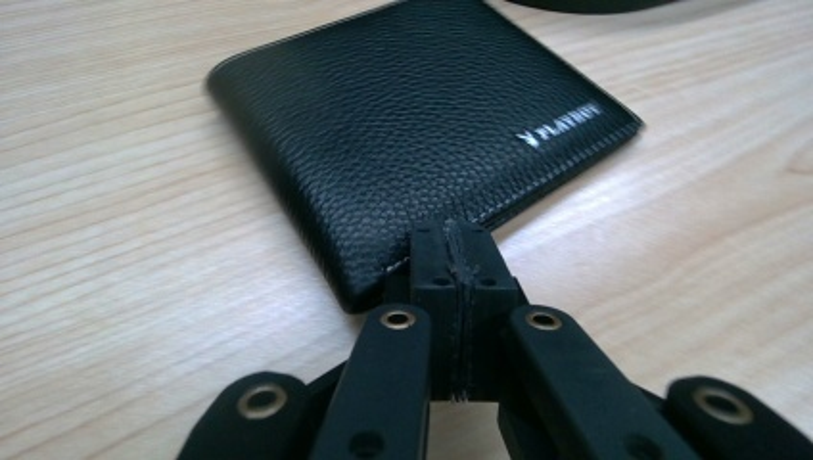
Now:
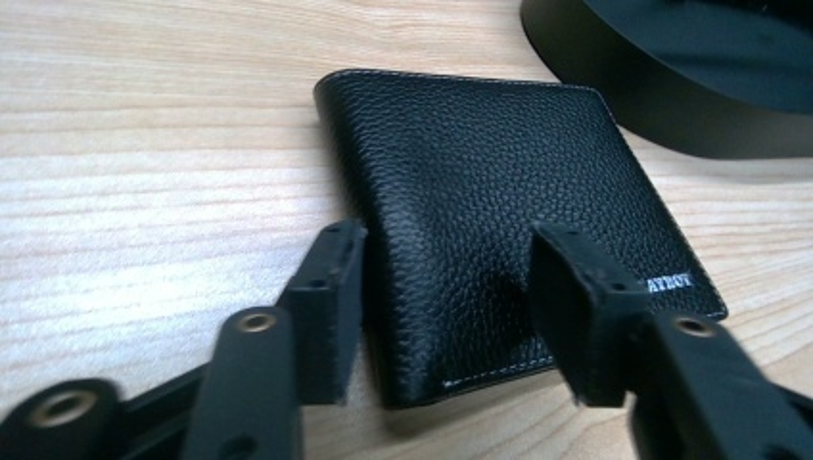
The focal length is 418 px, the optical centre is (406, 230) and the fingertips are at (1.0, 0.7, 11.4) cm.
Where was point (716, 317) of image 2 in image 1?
[628, 128]
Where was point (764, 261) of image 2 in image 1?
[697, 91]
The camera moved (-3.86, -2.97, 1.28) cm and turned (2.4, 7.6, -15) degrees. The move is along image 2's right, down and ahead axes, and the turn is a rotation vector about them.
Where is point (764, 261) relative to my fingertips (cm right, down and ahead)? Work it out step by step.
Same point in image 1: (697, 91)
Lens distortion: small
Corrected for the turn = (697, 91) rotated by (-2.4, -7.6, 15) degrees = (640, 186)
Shift in x = 640 - 764 = -124 px
Pixels from centre = 640 - 406 = 234 px
Depth = (focal length * move right - pixels from centre * move ahead) / shift = (418 * (-3.86) - 234 * 1.28) / (-124) = (-1613.48 - 299.52) / (-124) = -1913 / (-124) = 15.4 cm
Right of the camera = (x - centre x) * depth / focal length = (764 - 406) * 15.4 / 418 = 13.2 cm
Down from the camera = (y - centre y) * depth / focal length = (261 - 230) * 15.4 / 418 = 1.1 cm
Offset = (right, down, depth) - fingertips = (13.2, 1.1, 15.4) - (1.0, 0.7, 11.4) = (12.2, 0.4, 4.0) cm
Between the fingers? no
